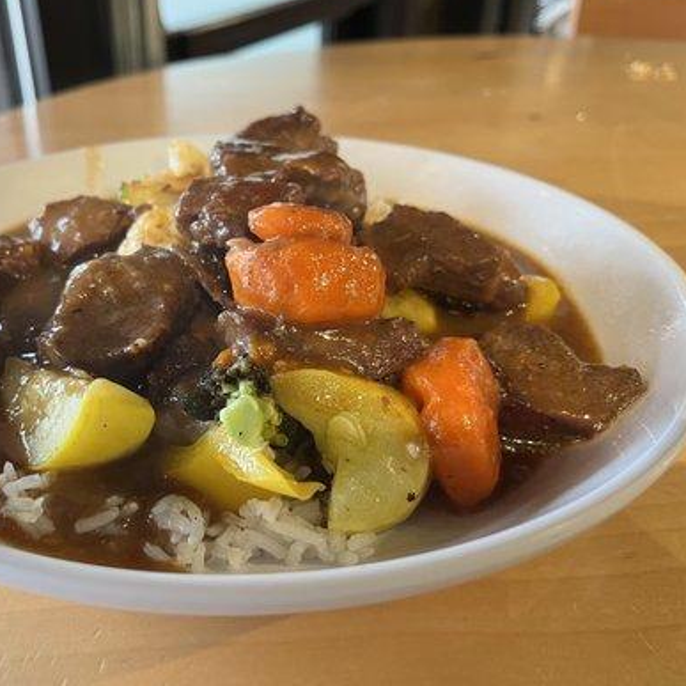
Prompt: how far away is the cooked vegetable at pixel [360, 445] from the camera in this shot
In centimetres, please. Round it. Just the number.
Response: 33

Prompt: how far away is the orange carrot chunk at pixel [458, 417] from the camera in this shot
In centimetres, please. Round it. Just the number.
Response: 33

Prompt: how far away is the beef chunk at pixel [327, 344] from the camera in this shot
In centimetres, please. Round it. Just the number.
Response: 35

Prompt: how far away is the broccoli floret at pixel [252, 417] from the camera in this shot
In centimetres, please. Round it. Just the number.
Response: 32

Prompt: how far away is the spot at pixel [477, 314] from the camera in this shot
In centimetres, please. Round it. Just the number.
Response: 41

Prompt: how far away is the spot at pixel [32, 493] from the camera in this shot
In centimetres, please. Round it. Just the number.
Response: 34

